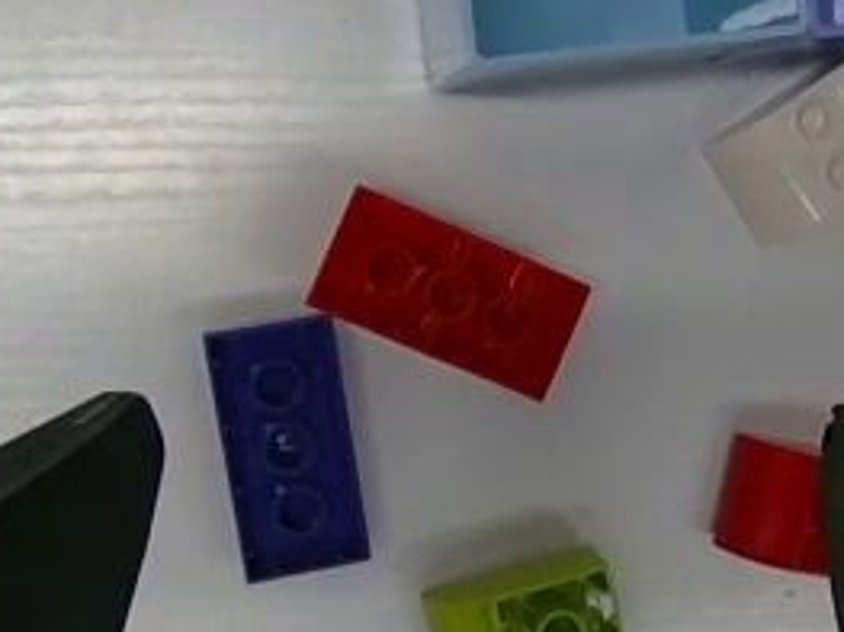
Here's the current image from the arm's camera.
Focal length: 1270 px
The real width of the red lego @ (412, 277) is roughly 3.1 cm.
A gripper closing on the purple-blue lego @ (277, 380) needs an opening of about 3.1 cm.
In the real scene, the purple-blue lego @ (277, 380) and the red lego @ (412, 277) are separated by 4.3 cm, point to point.
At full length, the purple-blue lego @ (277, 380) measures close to 6.3 cm.
